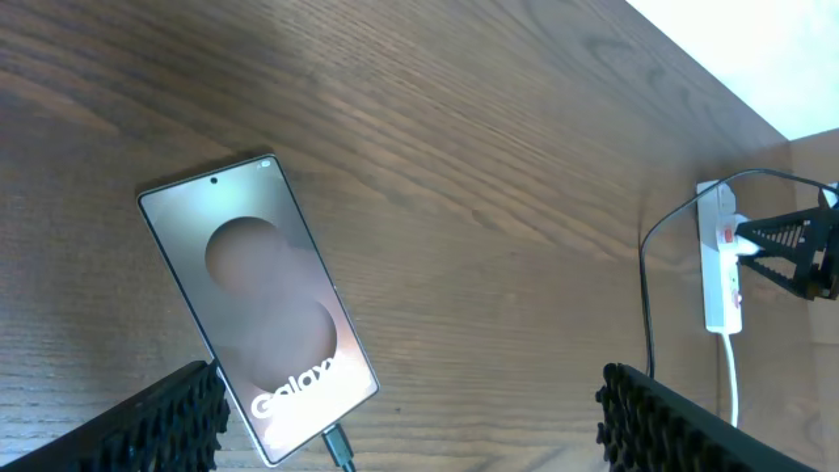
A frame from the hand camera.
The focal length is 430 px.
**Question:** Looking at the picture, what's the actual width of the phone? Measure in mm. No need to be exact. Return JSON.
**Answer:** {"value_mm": 75}

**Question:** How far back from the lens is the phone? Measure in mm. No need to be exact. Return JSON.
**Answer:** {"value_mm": 236}

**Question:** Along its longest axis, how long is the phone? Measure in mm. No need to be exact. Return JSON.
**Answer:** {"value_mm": 159}

